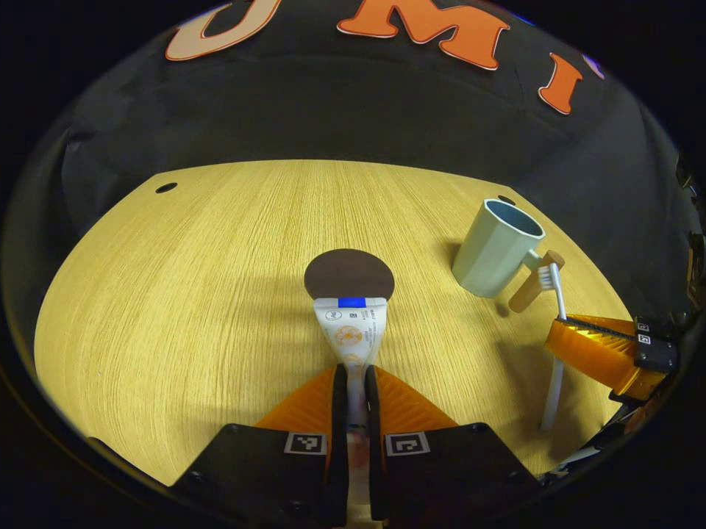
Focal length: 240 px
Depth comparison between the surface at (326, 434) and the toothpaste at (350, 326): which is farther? the toothpaste at (350, 326)
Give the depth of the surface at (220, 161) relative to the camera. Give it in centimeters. 43.0 cm
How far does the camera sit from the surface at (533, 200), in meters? 0.542 m
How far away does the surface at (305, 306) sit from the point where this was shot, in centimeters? 20.8 cm
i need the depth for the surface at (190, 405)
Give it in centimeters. 11.8 cm
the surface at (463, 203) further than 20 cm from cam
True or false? true
